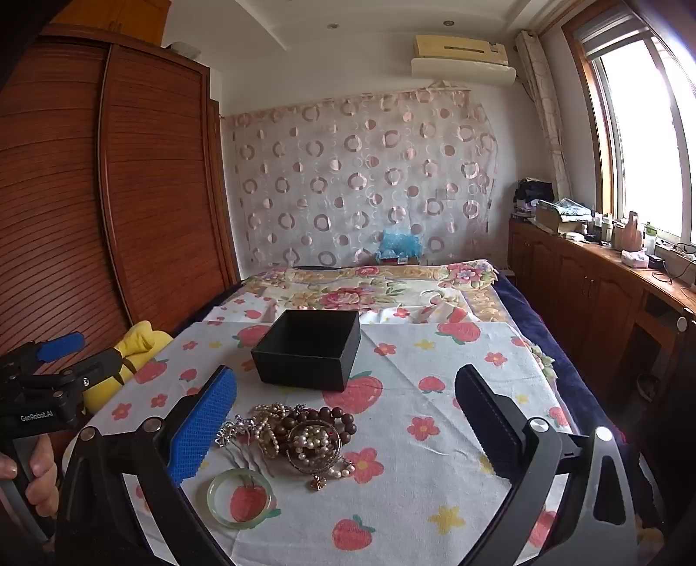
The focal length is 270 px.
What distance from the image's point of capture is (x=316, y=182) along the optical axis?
2.081m

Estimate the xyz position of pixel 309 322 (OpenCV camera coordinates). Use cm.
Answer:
(-6.3, 4.9, 44.8)

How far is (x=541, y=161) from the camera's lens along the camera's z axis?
5.449 feet

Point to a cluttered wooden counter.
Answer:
(609, 279)

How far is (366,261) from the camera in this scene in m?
2.295

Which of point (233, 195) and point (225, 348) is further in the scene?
point (233, 195)

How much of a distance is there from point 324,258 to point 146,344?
1832 mm

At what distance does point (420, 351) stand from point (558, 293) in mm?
1474

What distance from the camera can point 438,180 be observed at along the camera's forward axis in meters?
1.926

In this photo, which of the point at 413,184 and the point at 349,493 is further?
the point at 413,184

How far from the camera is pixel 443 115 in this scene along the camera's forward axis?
169.8 cm

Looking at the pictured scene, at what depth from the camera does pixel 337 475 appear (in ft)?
0.710

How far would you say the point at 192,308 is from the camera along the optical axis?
117.2cm

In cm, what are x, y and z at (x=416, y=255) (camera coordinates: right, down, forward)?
(55.4, -30.0, 207.1)

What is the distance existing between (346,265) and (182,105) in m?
1.787

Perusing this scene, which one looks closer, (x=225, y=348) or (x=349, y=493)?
(x=349, y=493)

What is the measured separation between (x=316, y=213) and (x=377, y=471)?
2.156m

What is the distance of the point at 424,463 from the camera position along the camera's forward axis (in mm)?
221
